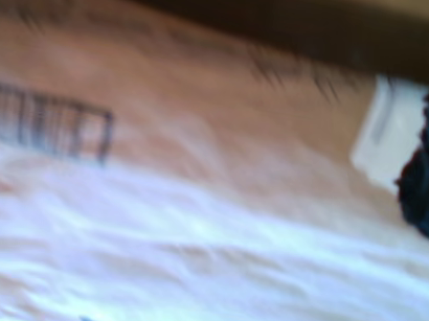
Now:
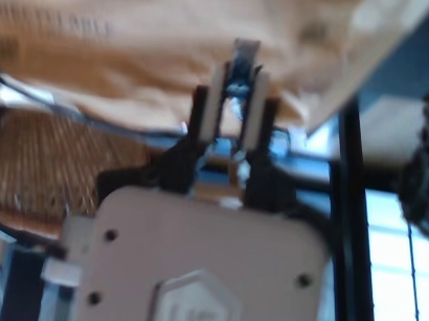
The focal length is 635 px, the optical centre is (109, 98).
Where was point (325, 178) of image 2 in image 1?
out of view
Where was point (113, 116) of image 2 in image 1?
out of view
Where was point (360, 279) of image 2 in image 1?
out of view
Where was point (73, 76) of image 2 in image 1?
out of view
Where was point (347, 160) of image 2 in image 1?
out of view
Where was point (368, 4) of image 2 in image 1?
out of view
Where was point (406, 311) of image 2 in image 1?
out of view
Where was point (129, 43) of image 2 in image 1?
out of view
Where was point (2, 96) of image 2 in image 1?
out of view
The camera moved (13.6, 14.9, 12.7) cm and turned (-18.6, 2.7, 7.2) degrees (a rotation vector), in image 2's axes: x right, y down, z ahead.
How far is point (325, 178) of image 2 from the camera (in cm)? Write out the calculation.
In image 1: out of view, so can't triangulate
Estimated depth ≈ 291.4 cm
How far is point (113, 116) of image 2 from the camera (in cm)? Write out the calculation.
In image 1: out of view, so can't triangulate
Estimated depth ≈ 59.9 cm
